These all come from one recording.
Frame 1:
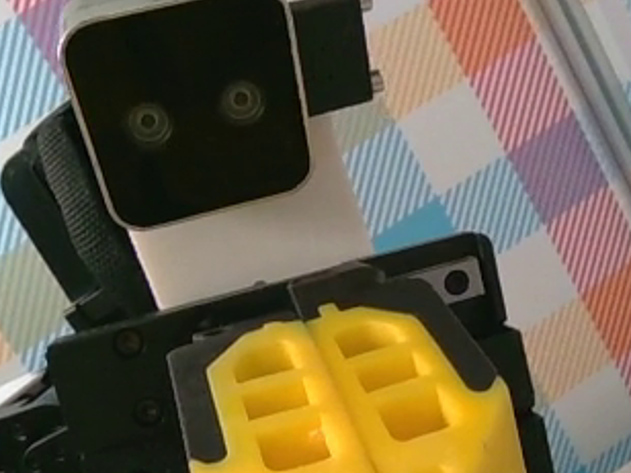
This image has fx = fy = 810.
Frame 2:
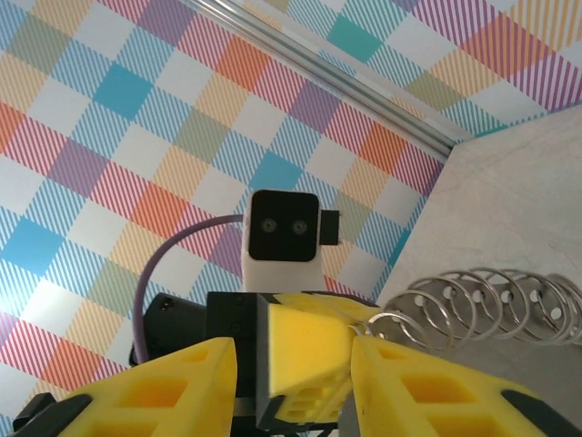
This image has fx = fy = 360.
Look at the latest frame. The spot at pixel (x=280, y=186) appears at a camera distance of 75 centimetres.
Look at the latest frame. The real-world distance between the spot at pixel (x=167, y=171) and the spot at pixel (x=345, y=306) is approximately 64 centimetres.
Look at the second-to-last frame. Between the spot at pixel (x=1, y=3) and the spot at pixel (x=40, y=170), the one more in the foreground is the spot at pixel (x=40, y=170).
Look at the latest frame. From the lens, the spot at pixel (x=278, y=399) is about 12 centimetres away.
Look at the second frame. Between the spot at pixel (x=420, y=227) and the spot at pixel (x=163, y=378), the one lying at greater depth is the spot at pixel (x=420, y=227).
